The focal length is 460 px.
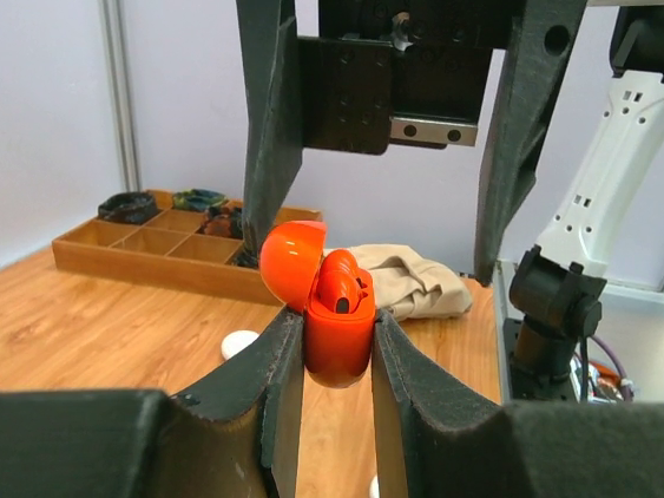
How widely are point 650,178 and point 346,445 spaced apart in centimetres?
63.3

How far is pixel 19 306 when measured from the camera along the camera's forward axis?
59.6 centimetres

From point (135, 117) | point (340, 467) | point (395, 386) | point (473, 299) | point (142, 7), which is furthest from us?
point (135, 117)

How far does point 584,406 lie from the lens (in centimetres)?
3.3

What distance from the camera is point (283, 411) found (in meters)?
0.09

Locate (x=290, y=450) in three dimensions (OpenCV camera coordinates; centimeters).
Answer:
(-0.9, 4.5, 10.1)

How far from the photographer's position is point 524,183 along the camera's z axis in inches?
7.31

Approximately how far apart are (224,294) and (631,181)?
50.5 cm

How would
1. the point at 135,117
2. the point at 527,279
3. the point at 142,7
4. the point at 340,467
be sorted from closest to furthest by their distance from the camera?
the point at 340,467, the point at 527,279, the point at 142,7, the point at 135,117

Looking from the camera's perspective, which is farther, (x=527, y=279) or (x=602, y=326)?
(x=602, y=326)

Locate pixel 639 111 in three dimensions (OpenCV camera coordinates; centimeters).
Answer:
(28.6, -12.8, 42.1)

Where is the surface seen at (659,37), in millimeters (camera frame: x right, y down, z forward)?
(293, -189, 406)

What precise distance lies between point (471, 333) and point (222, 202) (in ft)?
1.58

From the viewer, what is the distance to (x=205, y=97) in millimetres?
859

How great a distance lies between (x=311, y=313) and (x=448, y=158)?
0.71 m

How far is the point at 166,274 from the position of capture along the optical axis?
0.65m

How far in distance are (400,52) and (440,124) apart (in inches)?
1.38

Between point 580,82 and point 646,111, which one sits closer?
point 646,111

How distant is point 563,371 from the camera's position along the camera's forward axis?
511 mm

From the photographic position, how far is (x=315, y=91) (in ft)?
0.66

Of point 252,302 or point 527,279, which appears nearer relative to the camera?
point 527,279

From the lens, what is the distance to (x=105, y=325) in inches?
22.60

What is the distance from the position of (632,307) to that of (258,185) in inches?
29.55
